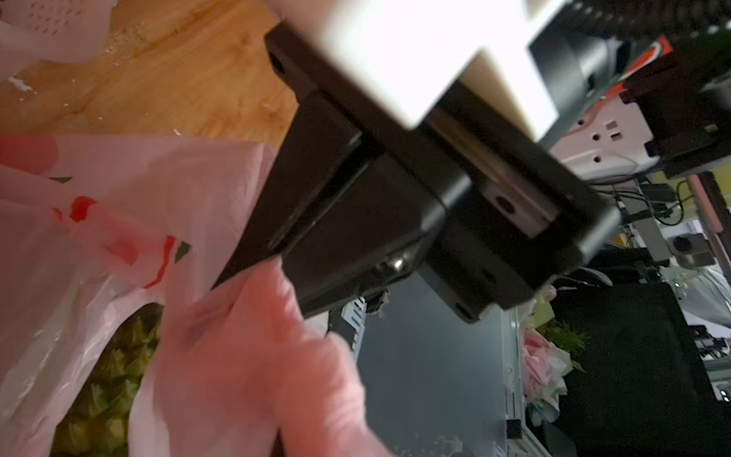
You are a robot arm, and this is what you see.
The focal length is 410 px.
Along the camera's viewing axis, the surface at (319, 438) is 8.1 cm out.
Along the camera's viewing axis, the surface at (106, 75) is 33.7 cm out.
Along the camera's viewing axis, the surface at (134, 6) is 38.2 cm out.
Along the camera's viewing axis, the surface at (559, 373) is 134.9 cm out.
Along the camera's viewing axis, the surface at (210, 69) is 44.5 cm out.
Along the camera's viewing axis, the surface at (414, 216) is 12.5 cm out.
